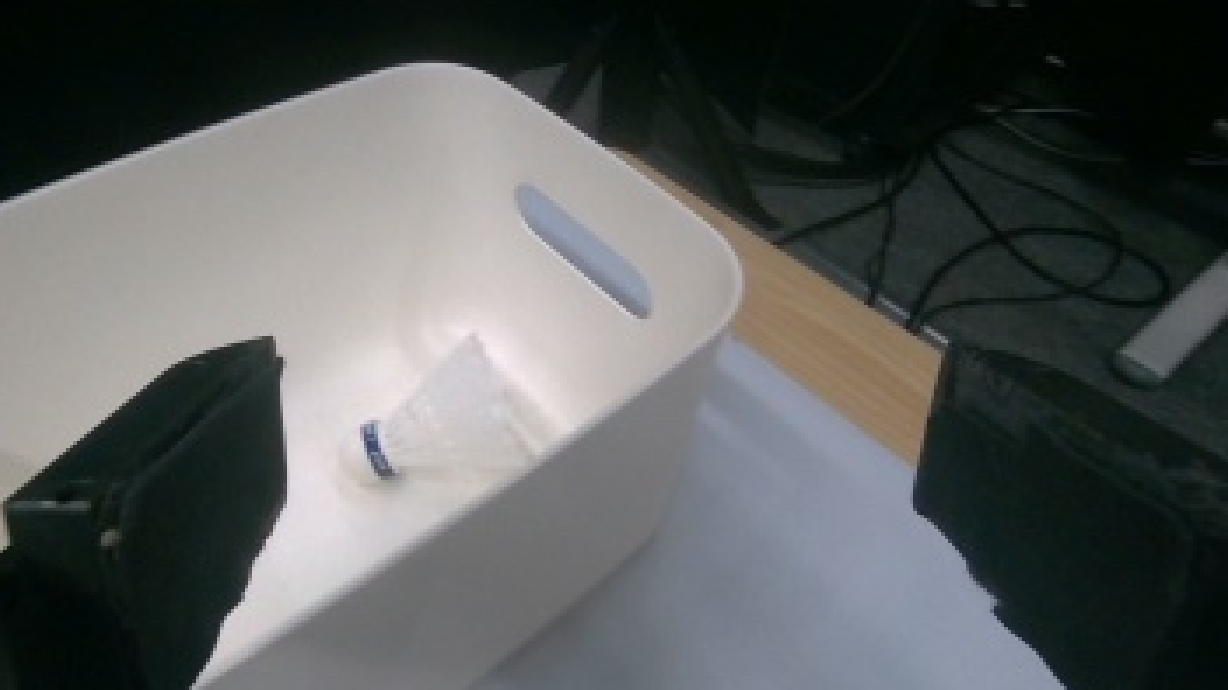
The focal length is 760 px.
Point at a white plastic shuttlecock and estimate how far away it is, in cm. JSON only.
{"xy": [449, 436], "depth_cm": 35.3}
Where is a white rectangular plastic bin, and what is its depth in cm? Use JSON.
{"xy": [316, 225], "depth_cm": 33.2}
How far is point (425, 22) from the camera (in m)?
1.390
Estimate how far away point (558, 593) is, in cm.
27.3
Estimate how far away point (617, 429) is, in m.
0.203
